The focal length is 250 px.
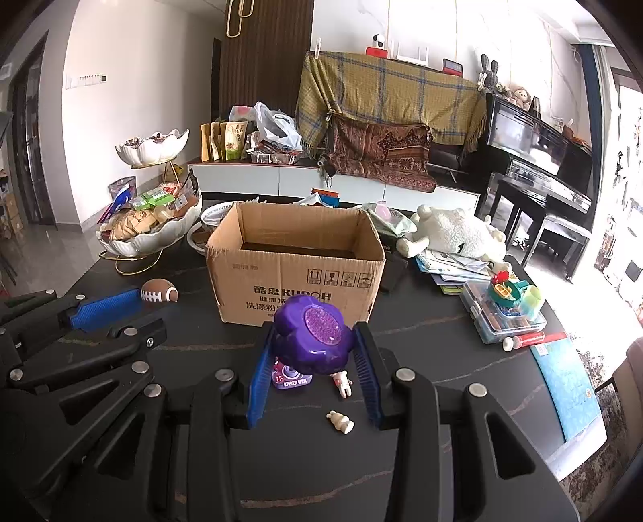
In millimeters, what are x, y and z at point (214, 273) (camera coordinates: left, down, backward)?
(137, 16, -317)

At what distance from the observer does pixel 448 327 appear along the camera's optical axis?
0.402m

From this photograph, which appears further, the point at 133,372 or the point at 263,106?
the point at 263,106

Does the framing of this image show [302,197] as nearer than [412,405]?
No

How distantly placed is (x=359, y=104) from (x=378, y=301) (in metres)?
1.385

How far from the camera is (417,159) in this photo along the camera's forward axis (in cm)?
147.2

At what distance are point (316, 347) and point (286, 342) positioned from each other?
0.040 ft

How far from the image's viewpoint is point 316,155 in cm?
153.3

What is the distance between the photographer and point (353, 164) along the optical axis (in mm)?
1458

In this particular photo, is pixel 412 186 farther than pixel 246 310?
Yes

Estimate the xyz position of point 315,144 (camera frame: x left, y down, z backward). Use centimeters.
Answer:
(-0.5, -76.7, -149.8)

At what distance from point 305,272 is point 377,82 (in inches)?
59.55

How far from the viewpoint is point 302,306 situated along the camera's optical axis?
0.109 meters

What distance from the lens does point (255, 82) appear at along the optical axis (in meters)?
1.429

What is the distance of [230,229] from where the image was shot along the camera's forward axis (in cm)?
38.3

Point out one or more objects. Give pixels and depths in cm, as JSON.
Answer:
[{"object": "plush sheep", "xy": [454, 233], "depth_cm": 50.9}, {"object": "plastic case", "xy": [502, 313], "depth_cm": 37.0}, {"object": "Spider-Man toy", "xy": [289, 376], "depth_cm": 29.7}, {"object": "football", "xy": [160, 290], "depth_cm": 13.1}, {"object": "box", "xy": [295, 276], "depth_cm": 31.2}, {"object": "purple flower-shaped toy", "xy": [311, 337], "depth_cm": 9.7}]

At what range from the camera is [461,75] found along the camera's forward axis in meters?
1.087

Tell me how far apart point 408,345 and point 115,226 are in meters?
0.598
